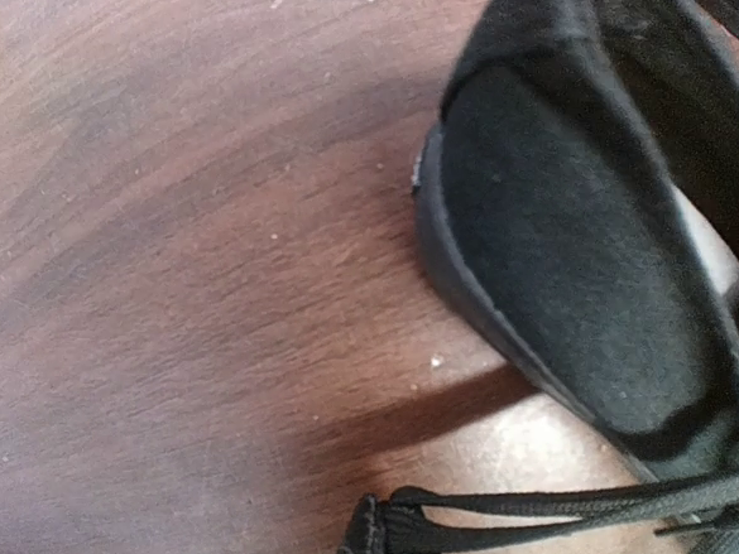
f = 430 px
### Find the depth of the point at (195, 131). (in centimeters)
about 10.9 cm

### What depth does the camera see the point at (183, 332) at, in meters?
about 0.105 m

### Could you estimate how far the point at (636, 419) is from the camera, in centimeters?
about 7.0 cm

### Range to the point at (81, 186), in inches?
about 4.3 in

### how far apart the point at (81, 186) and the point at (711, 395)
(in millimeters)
about 169 mm

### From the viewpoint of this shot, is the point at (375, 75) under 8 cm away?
no

